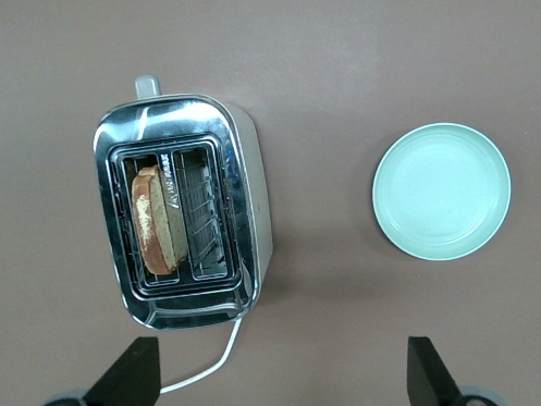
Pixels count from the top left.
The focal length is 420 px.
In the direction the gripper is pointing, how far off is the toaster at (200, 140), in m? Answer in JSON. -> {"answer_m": 0.272}
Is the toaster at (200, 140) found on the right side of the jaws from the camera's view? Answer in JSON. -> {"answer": false}
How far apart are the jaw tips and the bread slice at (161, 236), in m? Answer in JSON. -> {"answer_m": 0.276}
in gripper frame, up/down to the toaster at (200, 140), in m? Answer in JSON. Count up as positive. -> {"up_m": 0.085}
